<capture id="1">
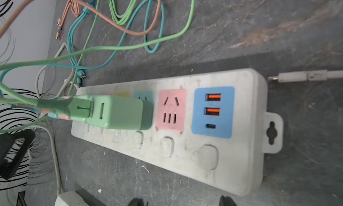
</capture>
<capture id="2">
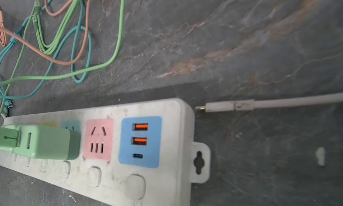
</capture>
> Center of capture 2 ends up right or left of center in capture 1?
right
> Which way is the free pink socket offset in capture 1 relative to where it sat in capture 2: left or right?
right
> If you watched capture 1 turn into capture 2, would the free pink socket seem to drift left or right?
left
